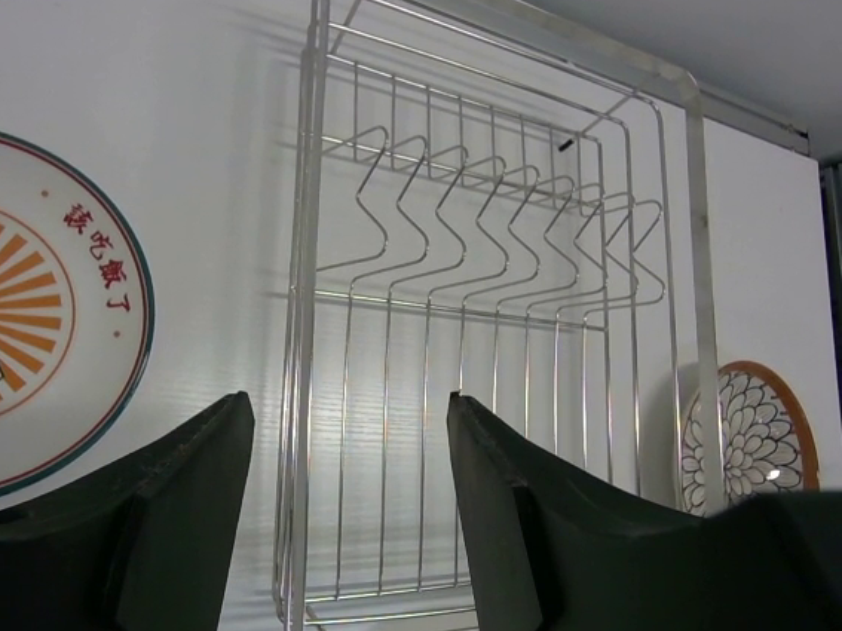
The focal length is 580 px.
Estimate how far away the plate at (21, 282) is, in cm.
32.8
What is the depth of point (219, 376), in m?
0.367
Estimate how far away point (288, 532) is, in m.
0.361
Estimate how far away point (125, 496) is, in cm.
8.1
